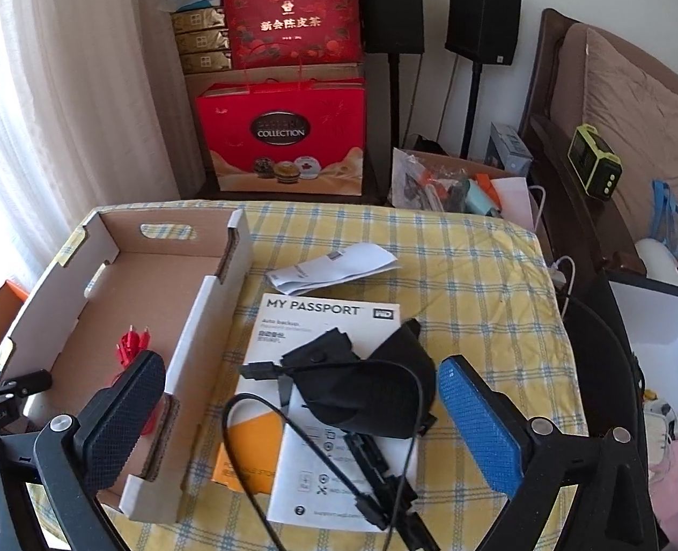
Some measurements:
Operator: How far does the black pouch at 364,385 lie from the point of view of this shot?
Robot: 16 cm
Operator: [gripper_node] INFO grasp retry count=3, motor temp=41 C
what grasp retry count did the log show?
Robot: The log showed a grasp retry count of 3.
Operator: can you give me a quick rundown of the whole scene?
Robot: The gripper is over a cloth-covered table holding an open cardboard tray, printed packaging, a folded paper and some black items with a cable. Behind the table are gift boxes and two black speakers on stands. There's a sheer curtain on the left and a padded headboard or seat back on the right.
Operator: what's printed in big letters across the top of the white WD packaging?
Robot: "MY PASSPORT"
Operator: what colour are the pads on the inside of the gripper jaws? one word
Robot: Blue
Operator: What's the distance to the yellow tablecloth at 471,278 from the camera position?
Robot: 31 cm
